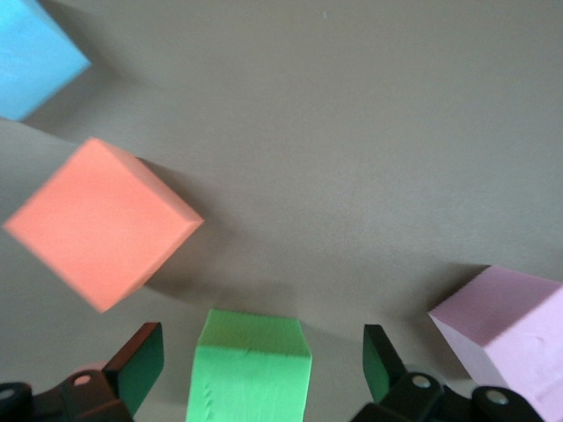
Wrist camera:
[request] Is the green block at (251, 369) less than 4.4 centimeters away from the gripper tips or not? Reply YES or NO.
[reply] YES
